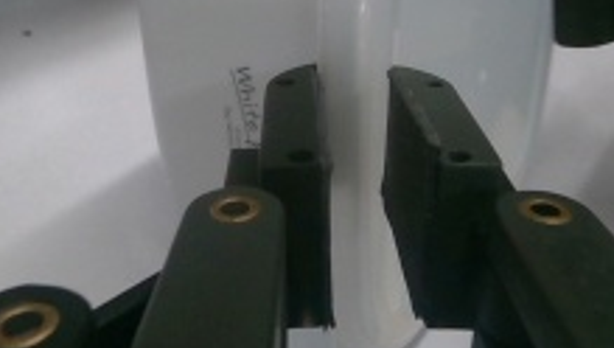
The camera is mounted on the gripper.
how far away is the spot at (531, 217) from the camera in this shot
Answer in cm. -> 7.7 cm.
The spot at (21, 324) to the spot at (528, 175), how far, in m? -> 0.242 m.
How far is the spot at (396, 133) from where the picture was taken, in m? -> 0.105 m.
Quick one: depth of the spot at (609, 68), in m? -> 0.347 m.
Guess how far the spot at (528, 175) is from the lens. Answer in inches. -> 10.6 in.
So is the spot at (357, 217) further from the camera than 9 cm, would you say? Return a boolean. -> True
